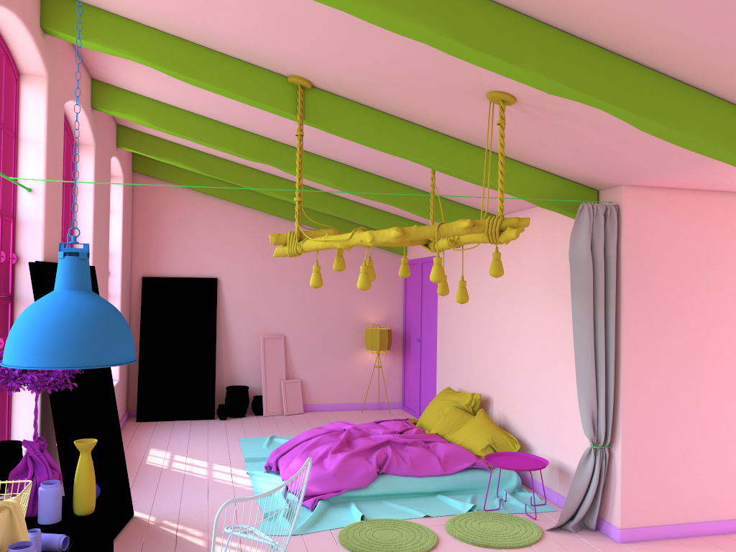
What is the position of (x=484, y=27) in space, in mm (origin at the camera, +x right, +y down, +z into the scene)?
(568, -1251, 3119)

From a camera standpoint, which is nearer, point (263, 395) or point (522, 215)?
point (522, 215)

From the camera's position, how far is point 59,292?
2.64 meters

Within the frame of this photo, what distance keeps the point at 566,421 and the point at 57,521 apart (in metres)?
4.42

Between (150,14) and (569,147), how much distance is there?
316 cm

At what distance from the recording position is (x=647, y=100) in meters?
3.34

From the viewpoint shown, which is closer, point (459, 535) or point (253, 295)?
point (459, 535)

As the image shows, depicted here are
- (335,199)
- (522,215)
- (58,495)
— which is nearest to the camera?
(58,495)

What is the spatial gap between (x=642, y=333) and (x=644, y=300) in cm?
28

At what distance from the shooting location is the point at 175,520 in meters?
5.56

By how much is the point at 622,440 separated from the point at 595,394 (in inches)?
16.9

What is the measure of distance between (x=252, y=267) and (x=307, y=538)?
5927mm

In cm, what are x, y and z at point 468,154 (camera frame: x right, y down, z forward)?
(83, -107, 527)

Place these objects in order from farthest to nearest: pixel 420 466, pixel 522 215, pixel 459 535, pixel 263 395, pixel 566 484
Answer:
pixel 263 395, pixel 522 215, pixel 420 466, pixel 566 484, pixel 459 535

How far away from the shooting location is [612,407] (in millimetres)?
5231

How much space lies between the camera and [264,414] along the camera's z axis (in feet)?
33.3

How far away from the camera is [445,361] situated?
908 centimetres

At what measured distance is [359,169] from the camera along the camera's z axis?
280 inches

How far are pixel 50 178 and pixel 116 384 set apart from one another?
4.47 m

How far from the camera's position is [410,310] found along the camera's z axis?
10787 mm

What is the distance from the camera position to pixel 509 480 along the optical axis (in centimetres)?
653

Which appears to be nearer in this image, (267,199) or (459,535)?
(459,535)

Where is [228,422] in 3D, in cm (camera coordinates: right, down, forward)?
(-212, 211, 969)
